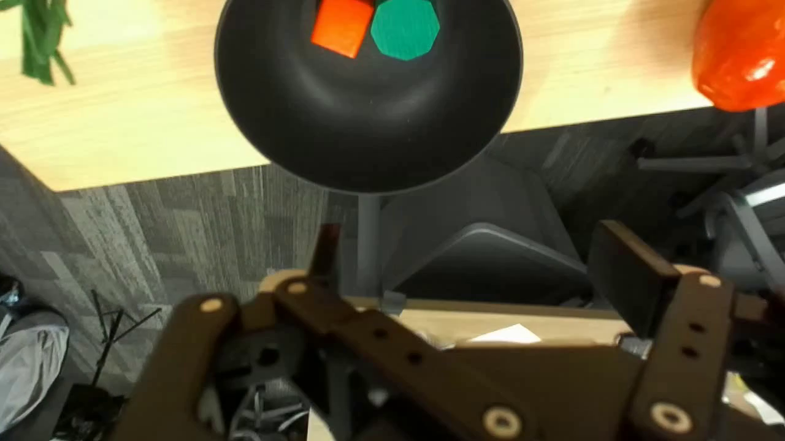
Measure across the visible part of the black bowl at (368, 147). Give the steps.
Real size ≈ 16.9 cm
Edge pixels: (221, 97), (517, 97)
Size in the image = 517 - 221 = 296 px
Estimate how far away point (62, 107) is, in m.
0.336
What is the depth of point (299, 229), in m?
1.909
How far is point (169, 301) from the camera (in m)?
2.352
